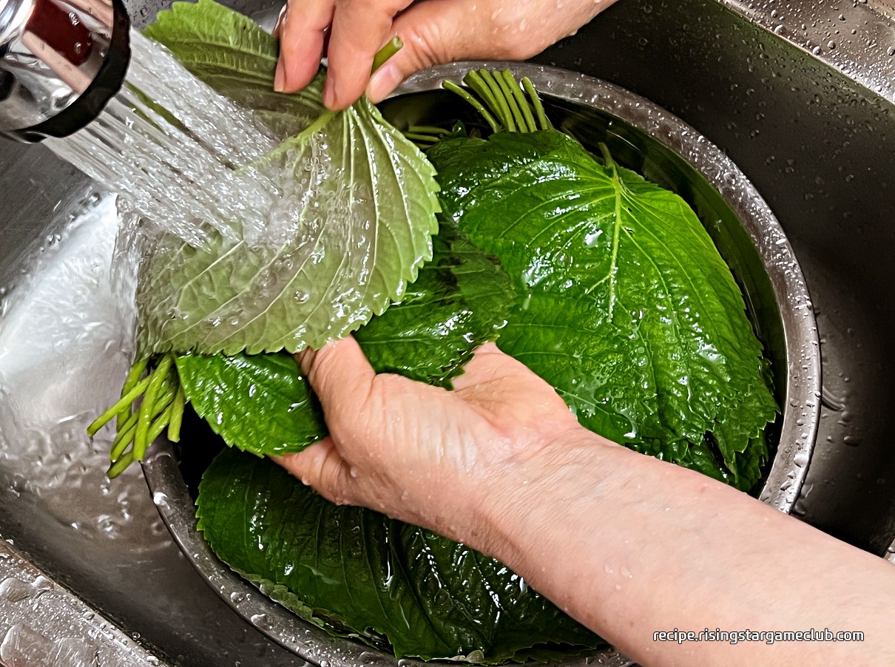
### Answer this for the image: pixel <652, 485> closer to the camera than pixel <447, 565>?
Yes

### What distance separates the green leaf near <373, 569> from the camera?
About 0.29m

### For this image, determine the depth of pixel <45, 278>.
About 0.35m

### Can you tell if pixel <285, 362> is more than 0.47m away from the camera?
No

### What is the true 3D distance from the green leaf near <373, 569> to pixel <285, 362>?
About 0.07m

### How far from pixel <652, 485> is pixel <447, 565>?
About 0.08m

